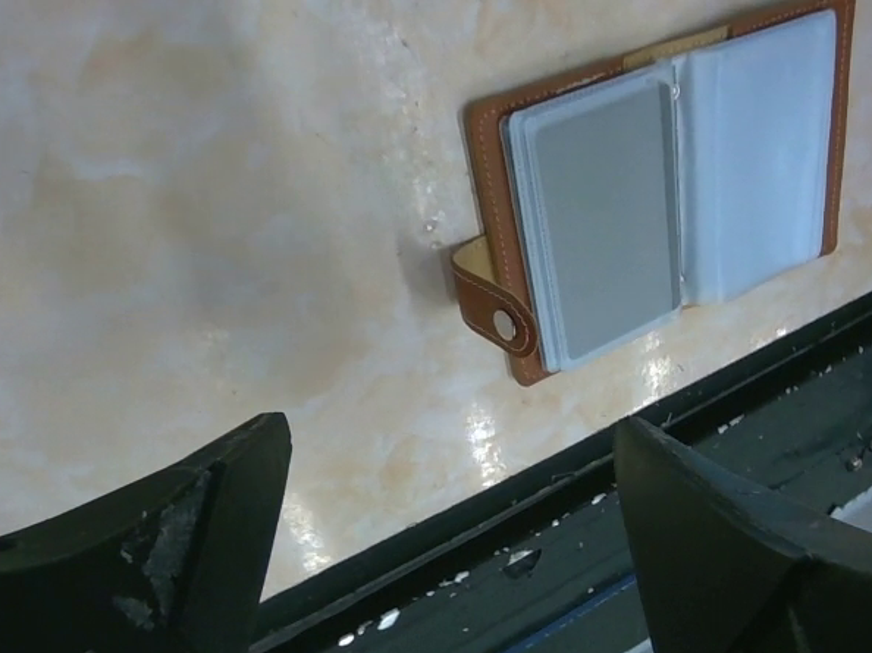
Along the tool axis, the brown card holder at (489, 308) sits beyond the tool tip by 5cm.
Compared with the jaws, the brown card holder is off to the right.
